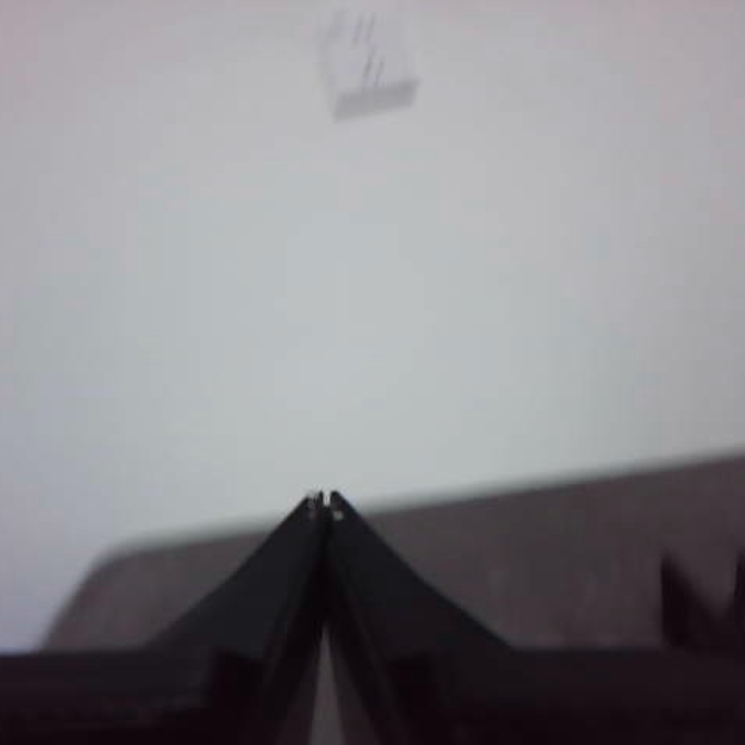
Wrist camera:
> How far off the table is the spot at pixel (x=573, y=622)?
Its height is 0.0cm.
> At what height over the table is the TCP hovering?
The tips are 32.8cm up.
